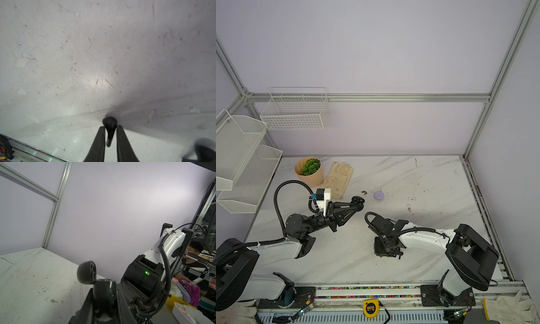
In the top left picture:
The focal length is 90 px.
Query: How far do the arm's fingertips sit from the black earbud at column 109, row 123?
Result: 0.7 centimetres
